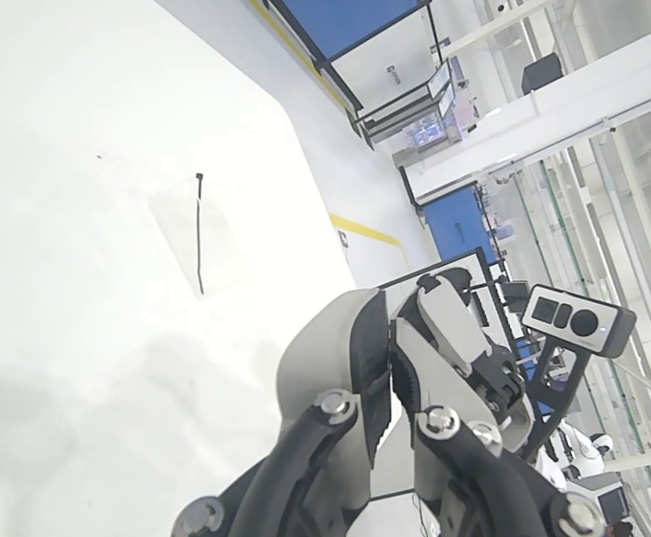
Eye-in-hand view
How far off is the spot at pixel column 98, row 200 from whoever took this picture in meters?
From the lens, the spot at pixel column 98, row 200 is about 0.31 m away.

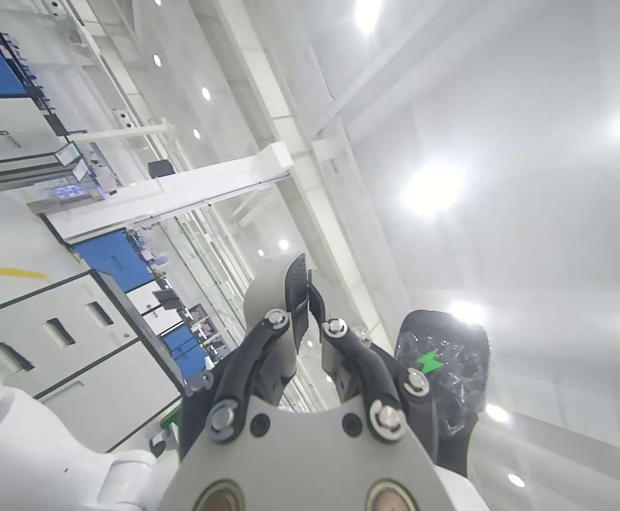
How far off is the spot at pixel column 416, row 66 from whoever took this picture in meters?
From the lens, the spot at pixel column 416, row 66 is about 2.93 m away.

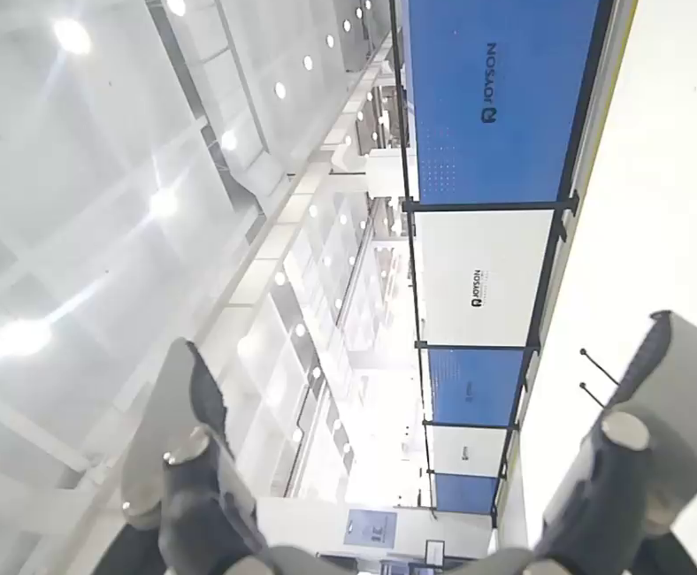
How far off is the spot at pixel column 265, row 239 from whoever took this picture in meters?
From the lens, the spot at pixel column 265, row 239 is about 5.77 m away.

